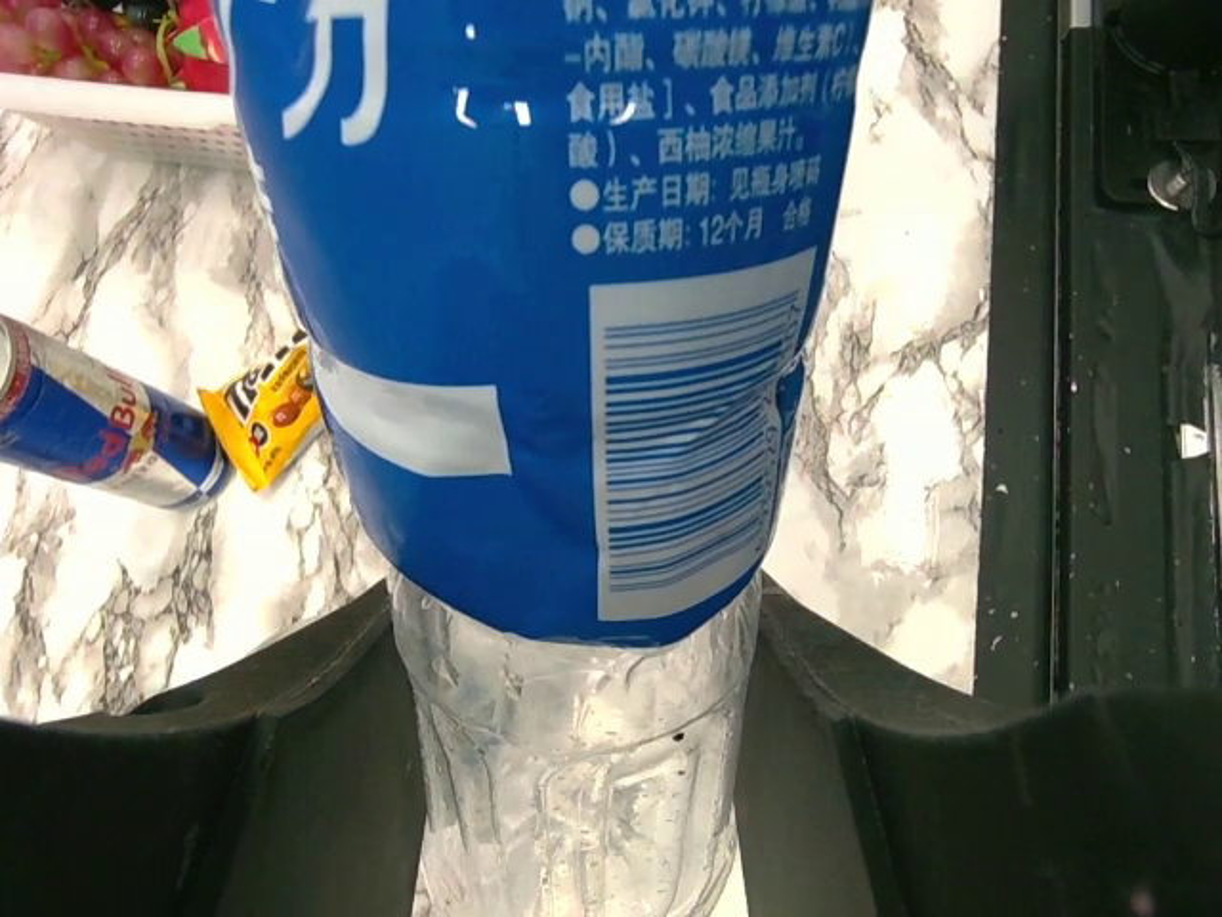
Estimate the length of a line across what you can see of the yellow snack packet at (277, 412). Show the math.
Physical span ≈ 4.6 cm
Opposite edges: (252, 370), (301, 452)
Span in pixels = √((301 - 252)² + (452 - 370)²) = 96 px
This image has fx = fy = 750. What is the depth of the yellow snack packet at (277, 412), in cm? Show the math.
Depth = focal length × physical span / span in pixels = 750 × 4.6 / 96 = 35.9 cm
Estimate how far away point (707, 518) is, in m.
0.07
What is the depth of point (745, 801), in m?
0.11
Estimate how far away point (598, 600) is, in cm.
7.1
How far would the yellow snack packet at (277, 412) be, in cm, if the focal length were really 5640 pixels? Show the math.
Depth = focal length × physical span / span in pixels = 5640 × 4.6 / 96 = 270.2 cm
